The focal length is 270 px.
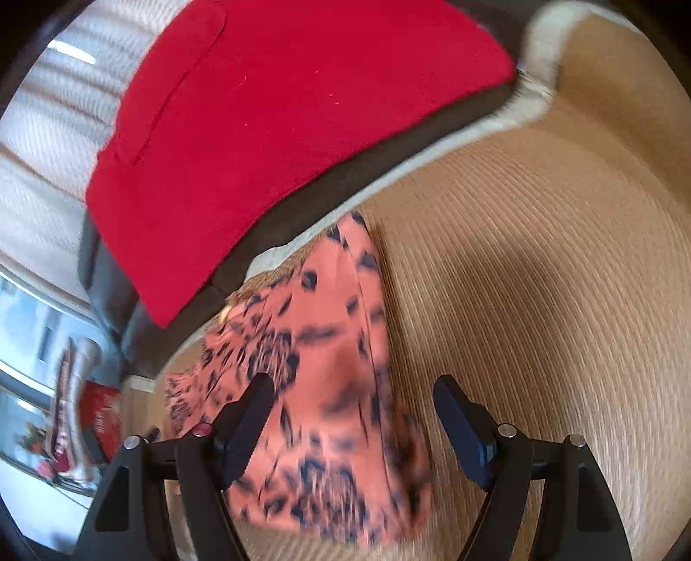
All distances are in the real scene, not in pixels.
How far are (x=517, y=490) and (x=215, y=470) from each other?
3.36 inches

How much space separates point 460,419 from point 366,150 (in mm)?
366

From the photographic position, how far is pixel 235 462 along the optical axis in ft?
0.23

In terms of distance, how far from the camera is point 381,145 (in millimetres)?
333

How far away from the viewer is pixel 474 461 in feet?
0.22

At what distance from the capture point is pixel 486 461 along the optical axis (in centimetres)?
6.2

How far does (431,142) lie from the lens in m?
0.32

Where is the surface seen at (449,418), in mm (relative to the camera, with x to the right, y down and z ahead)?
(42, 49, 93)

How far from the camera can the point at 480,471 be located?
0.06 metres

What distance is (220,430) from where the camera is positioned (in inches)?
2.88

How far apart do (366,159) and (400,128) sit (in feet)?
0.23

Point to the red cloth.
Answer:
(268,112)

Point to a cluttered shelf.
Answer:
(64, 409)

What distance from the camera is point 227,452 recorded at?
0.217 ft

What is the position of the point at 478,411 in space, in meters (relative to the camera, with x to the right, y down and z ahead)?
(0.049, 0.042, 0.083)
